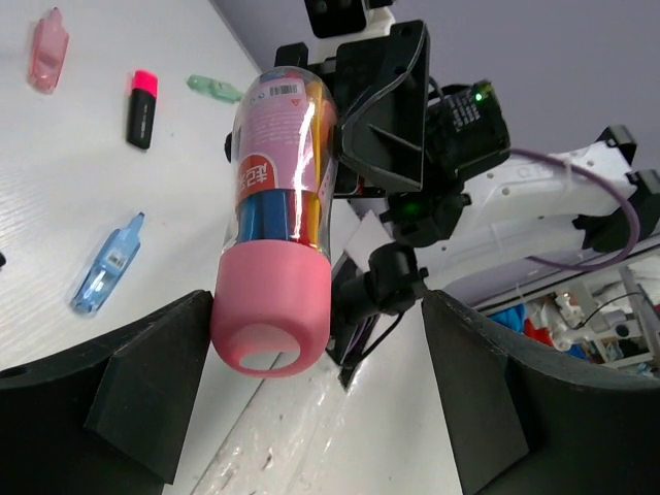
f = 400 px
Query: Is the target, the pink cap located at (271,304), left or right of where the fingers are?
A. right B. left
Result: B.
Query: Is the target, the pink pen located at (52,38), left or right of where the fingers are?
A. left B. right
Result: A.
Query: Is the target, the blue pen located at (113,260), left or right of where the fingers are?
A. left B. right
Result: A.
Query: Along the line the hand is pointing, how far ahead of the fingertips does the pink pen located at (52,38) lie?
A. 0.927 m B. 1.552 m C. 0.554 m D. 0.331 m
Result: D.
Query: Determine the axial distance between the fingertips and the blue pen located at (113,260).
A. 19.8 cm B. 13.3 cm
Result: B.
